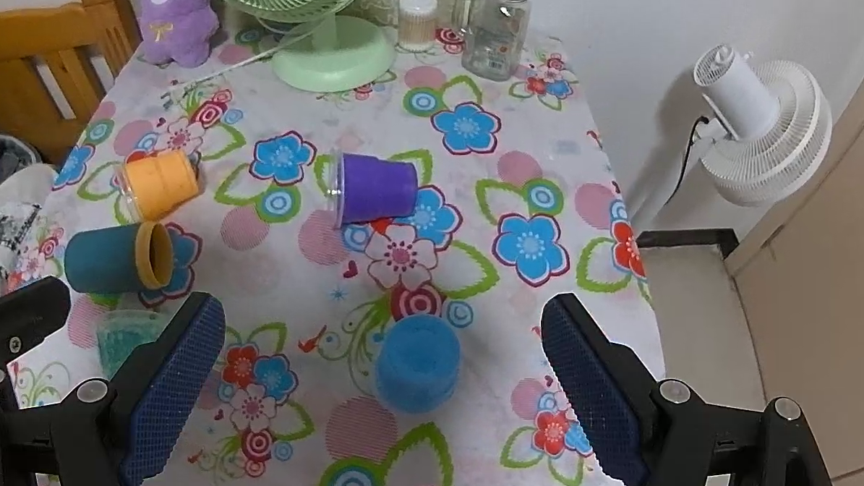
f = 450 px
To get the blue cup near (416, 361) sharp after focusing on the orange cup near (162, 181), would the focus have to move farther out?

No

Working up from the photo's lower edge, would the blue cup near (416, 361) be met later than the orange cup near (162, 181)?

No

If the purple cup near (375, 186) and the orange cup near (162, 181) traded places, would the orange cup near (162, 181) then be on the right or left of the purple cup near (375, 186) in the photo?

Right

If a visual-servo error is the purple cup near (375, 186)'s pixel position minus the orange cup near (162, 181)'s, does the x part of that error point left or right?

Right

